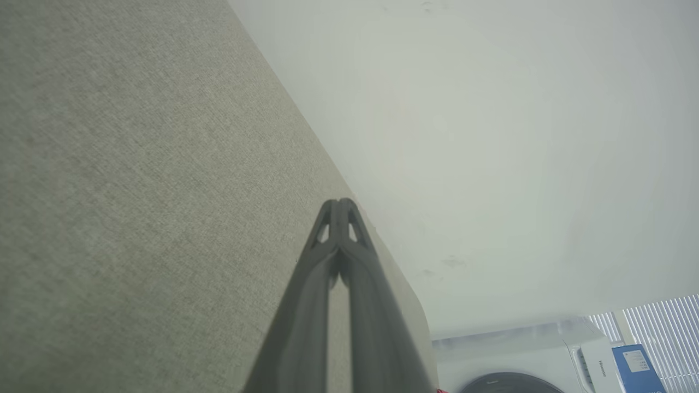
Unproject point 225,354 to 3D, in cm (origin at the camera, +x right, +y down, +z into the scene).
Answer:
(-7.9, 10.8, 16.7)

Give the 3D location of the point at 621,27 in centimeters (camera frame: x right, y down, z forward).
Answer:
(51.9, -30.2, 47.8)

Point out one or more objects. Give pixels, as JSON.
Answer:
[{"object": "white washer", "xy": [524, 355]}, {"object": "slatted blind", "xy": [668, 328]}, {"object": "blue box", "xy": [637, 365]}]

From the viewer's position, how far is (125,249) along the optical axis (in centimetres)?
13.7

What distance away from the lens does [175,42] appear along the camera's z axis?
0.723 ft

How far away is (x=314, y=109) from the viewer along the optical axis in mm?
607

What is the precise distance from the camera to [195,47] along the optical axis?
24.2 cm

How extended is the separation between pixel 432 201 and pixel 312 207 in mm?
495

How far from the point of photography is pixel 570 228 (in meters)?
0.770

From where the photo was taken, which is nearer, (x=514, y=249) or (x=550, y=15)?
(x=550, y=15)

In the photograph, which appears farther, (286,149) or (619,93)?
(619,93)

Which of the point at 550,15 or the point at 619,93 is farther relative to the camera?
the point at 619,93

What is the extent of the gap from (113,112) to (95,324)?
117mm

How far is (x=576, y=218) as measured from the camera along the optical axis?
74.7 cm

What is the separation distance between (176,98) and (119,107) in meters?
0.046

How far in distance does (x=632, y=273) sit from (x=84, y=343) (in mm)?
1284

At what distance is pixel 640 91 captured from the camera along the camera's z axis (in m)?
0.543

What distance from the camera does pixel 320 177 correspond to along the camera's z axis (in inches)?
14.90
